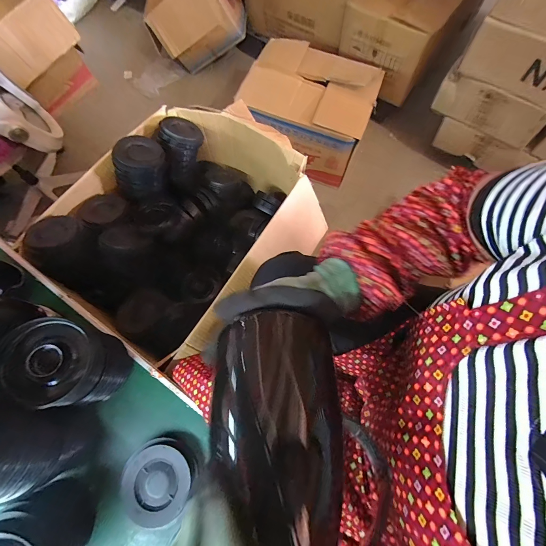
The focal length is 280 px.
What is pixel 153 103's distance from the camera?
6.464 ft

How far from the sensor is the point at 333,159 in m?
1.399

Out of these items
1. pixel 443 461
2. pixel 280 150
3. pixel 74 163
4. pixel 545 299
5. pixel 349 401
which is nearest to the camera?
pixel 545 299

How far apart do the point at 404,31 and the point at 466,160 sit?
0.678 metres

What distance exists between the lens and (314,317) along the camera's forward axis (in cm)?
29.9

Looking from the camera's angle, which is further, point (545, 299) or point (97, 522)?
point (97, 522)

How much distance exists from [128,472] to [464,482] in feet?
1.562

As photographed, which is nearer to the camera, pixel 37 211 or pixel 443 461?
pixel 443 461

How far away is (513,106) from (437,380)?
1.471 m

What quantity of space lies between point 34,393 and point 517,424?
22.40 inches

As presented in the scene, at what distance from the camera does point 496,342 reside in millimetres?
224

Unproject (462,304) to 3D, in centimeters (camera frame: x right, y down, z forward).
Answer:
(17.2, 2.8, 25.8)

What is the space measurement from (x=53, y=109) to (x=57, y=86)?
0.137 m

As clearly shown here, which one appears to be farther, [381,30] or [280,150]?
[381,30]

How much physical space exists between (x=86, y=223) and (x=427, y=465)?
824 mm

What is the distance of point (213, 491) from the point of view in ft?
0.622

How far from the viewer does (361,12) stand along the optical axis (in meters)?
1.395

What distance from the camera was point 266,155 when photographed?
2.734 ft

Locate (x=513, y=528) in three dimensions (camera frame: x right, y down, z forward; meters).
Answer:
(0.156, 0.165, 0.184)

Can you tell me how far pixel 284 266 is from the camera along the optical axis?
1.727 ft

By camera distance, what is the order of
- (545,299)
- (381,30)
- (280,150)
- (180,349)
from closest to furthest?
(545,299)
(180,349)
(280,150)
(381,30)

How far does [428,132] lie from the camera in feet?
5.059

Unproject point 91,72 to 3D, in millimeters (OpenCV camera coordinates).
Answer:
(-1203, -1328, 1881)
